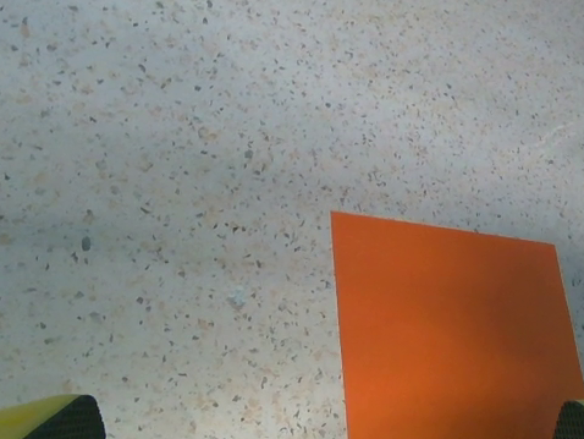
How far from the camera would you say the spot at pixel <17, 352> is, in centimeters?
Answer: The spot at pixel <17, 352> has a depth from the camera of 16.4 cm.
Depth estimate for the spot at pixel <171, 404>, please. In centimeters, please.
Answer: From where the picture was taken, the spot at pixel <171, 404> is about 18.0 cm away.
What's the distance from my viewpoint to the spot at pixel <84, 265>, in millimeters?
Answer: In camera coordinates, the spot at pixel <84, 265> has a depth of 183 mm.
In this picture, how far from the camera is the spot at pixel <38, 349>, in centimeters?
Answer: Seen from the camera, the spot at pixel <38, 349> lies at a depth of 16.7 cm.
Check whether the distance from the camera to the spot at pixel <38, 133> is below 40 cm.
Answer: yes
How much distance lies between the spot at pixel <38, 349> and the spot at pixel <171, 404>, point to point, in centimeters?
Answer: The Euclidean distance from the spot at pixel <38, 349> to the spot at pixel <171, 404> measures 5.1 cm.
